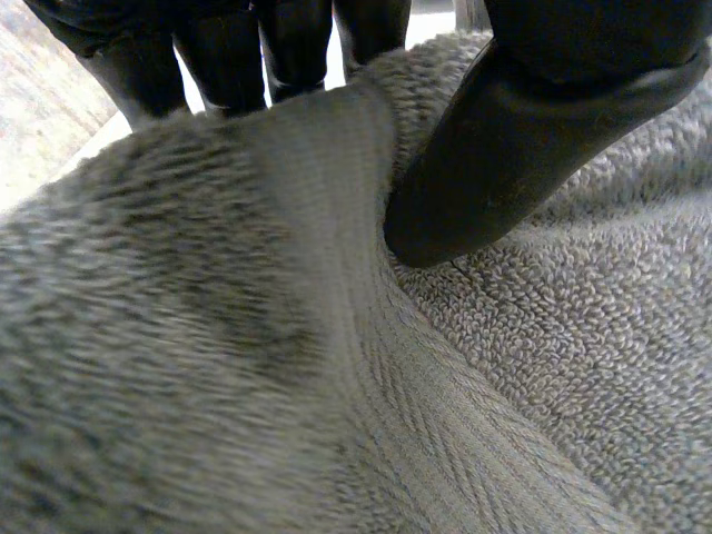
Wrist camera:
1. Tell me how far into the scene pixel <62, 92> sits, measured from the camera.
Its depth is about 18.4 in.
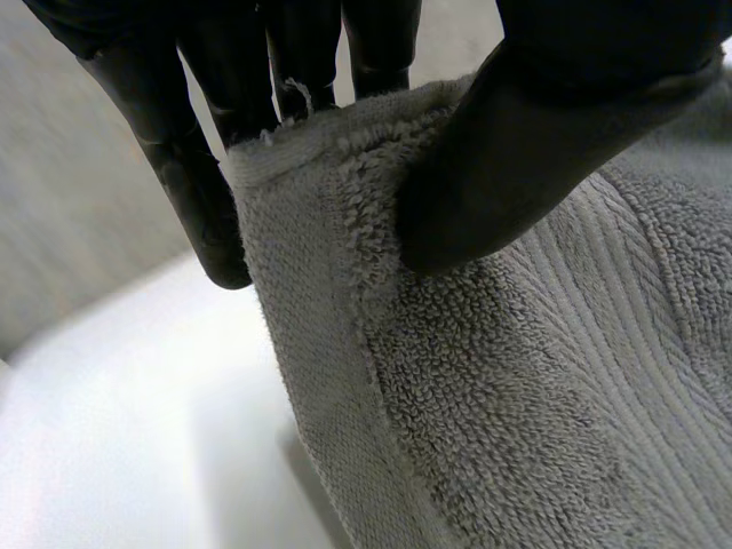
2. Tell me how far into the scene pixel <175, 501> sits, measured from the camera.
Its depth is about 10.8 in.
